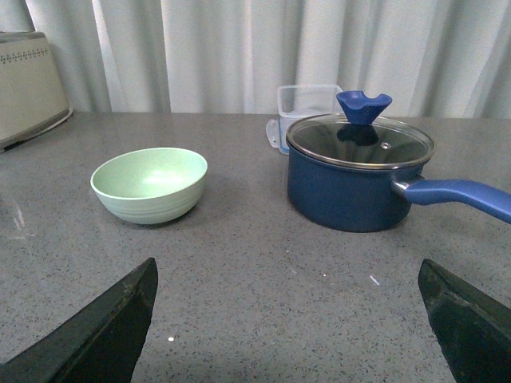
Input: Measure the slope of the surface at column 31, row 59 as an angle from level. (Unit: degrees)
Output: 88
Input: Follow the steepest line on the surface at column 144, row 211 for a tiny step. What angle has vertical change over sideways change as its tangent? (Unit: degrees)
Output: 75
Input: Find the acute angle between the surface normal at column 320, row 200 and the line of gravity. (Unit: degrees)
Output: 86
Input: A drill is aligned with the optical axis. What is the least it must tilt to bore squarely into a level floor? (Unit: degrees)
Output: 60
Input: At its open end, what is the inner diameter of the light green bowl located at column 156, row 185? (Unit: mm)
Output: 123
